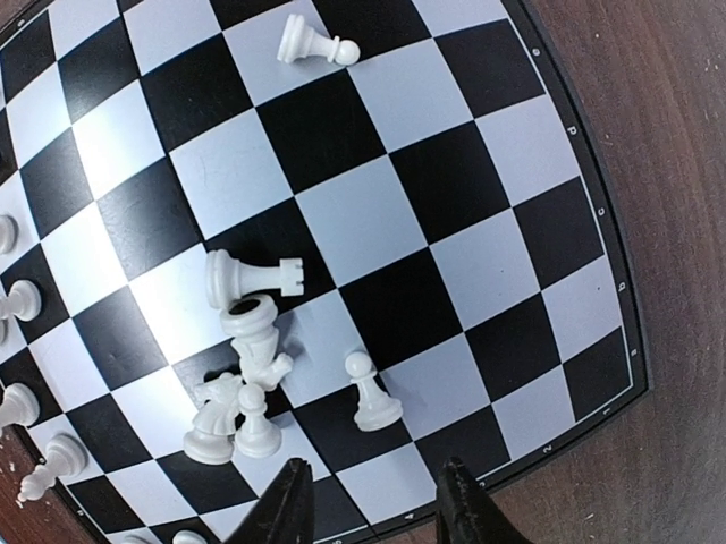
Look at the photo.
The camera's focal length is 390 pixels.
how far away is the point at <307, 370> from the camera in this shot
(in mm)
123 mm
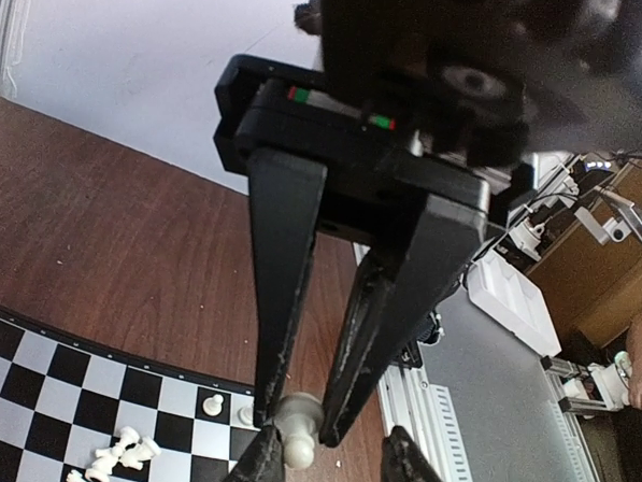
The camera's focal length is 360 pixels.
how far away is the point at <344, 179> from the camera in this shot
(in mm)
96 mm
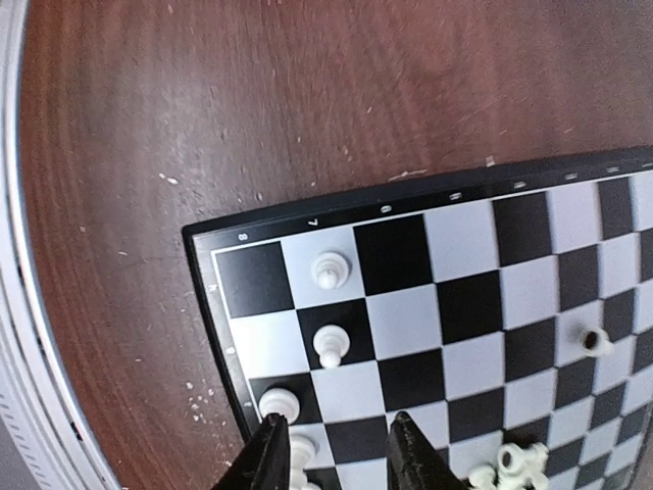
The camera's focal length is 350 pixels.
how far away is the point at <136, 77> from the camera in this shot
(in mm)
158 mm
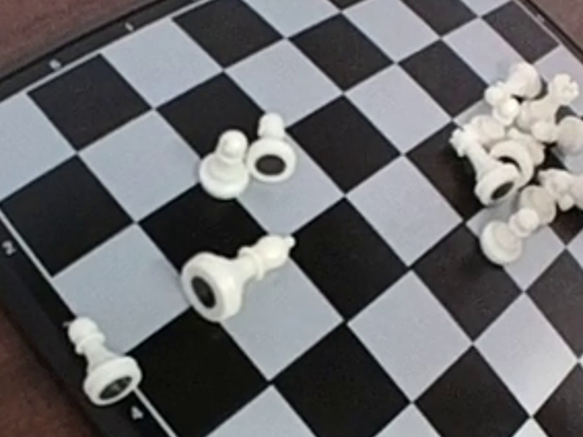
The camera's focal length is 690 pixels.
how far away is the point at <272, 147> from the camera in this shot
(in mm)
219 mm
